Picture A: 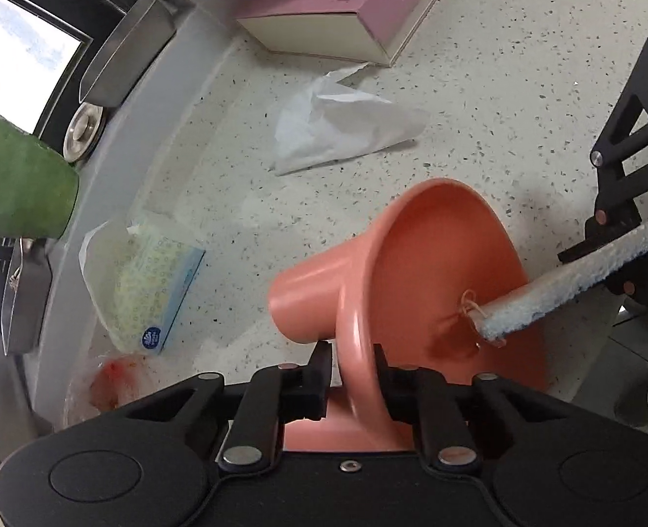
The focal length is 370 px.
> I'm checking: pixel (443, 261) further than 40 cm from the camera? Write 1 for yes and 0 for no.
0
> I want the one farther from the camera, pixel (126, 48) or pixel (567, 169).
pixel (126, 48)
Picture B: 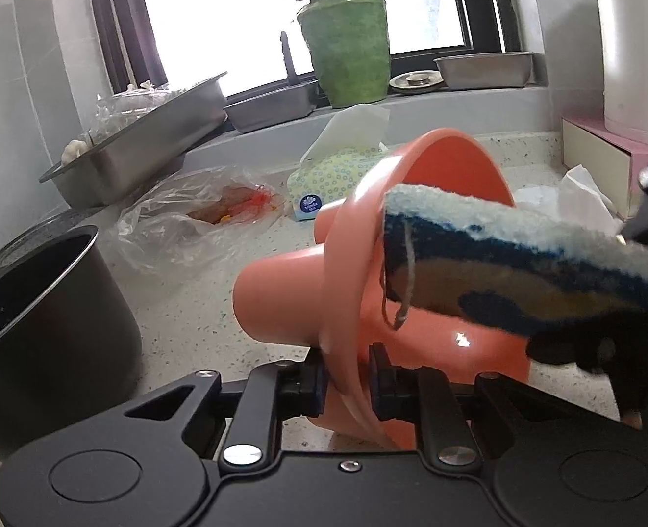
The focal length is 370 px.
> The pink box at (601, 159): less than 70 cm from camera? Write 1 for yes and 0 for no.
1
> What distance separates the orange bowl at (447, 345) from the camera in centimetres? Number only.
18.2
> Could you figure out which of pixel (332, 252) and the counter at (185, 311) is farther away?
counter at (185, 311)
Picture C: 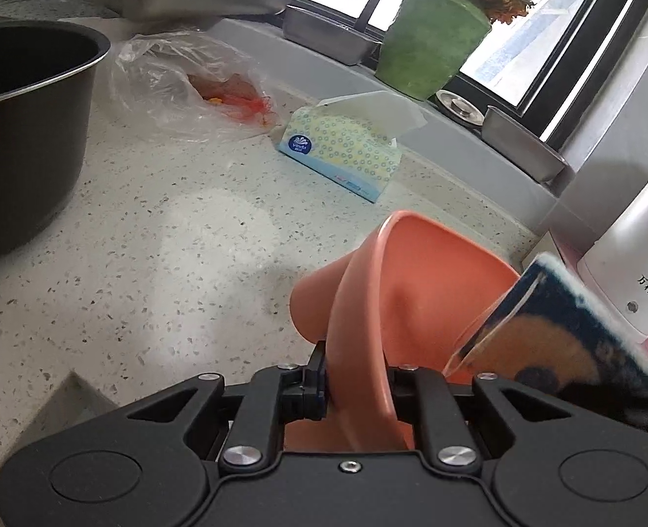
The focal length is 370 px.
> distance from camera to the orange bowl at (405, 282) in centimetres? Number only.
18.0
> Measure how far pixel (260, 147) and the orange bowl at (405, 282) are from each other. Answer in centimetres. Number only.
28.6
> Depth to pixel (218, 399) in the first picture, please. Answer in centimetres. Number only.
9.1
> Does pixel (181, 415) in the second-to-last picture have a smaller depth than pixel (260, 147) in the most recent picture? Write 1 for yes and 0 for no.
1
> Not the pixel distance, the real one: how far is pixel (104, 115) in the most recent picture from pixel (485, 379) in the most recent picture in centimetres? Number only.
41.3
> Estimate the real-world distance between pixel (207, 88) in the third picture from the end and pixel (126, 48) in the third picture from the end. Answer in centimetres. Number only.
10.6
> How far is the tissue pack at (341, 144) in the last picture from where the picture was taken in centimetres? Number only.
38.7
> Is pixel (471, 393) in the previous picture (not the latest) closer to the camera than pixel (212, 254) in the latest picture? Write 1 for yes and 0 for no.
1
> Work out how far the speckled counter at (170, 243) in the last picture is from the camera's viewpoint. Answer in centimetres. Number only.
24.6
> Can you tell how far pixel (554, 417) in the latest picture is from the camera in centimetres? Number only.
6.9
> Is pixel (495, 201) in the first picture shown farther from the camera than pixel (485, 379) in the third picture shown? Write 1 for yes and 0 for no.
1
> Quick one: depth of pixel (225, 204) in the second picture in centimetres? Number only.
49.7
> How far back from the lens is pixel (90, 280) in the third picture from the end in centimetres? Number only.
26.8
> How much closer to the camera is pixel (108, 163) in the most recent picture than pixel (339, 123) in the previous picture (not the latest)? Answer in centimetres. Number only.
9.7
